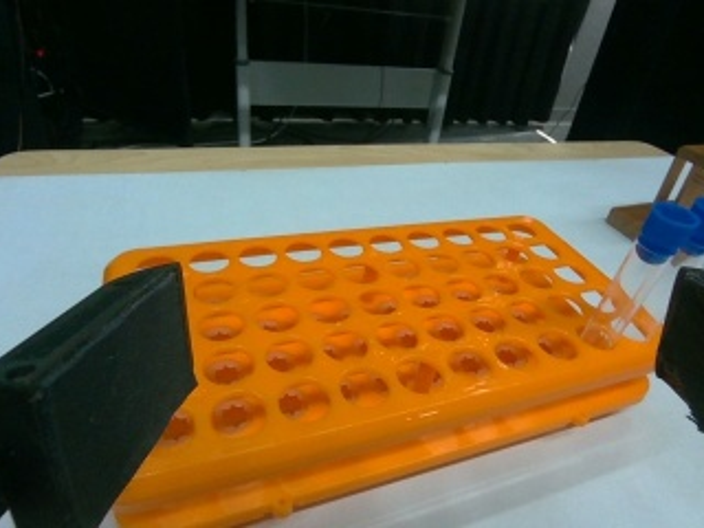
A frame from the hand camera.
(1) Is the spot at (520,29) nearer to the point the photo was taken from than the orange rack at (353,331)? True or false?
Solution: false
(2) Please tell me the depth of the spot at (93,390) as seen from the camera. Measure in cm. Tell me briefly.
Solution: In camera coordinates, the spot at (93,390) has a depth of 6.4 cm.
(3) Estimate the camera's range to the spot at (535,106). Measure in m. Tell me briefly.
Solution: Relative to the camera, the spot at (535,106) sits at a depth of 2.574 m.
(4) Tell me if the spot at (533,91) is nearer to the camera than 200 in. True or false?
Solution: true
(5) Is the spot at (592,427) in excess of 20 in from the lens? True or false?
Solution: false
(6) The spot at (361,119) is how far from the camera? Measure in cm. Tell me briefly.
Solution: The spot at (361,119) has a depth from the camera of 233.2 cm.
